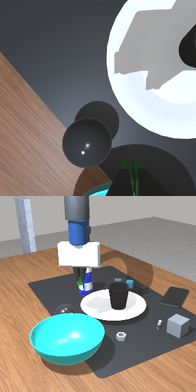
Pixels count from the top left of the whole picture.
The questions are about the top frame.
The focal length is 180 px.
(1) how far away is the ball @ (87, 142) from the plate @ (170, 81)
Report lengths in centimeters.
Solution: Roughly 14.7 cm in a straight line.
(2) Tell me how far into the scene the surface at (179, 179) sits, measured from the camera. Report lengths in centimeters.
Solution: Its depth is about 27.1 cm.
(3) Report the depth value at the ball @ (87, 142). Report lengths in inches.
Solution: Close to 8.3 in.
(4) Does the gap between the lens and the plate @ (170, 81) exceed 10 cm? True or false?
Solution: True
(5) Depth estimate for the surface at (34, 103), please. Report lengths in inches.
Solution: It's roughly 11.1 in from the lens.
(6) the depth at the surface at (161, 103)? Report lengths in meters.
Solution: I'd estimate 0.252 m.
